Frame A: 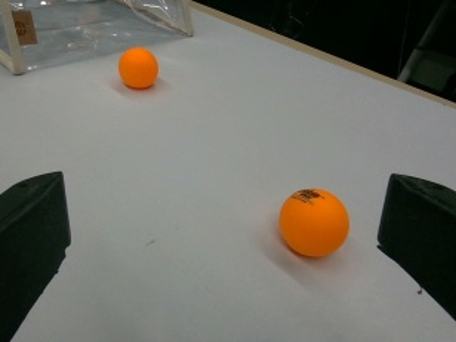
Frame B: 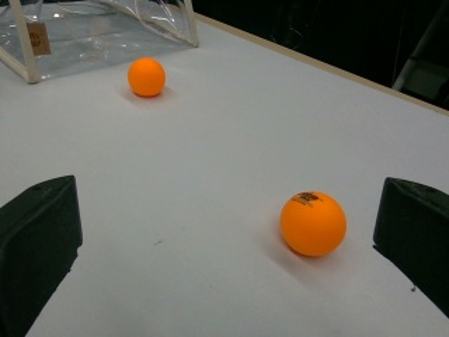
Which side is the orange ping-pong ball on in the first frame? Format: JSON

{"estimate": "right"}

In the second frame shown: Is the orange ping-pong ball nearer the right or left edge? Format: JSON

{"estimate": "right"}

